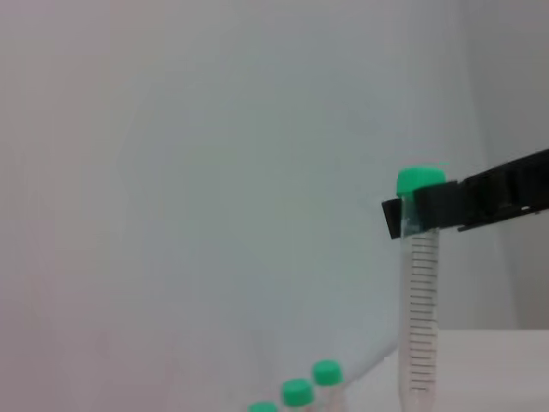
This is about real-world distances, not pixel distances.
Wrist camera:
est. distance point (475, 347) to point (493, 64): 52.2 cm
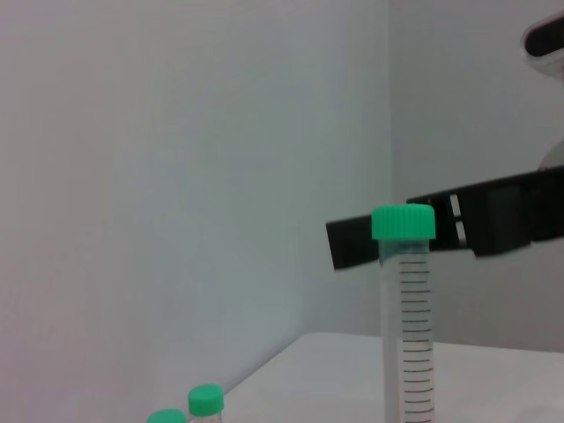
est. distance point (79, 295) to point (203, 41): 27.4 cm
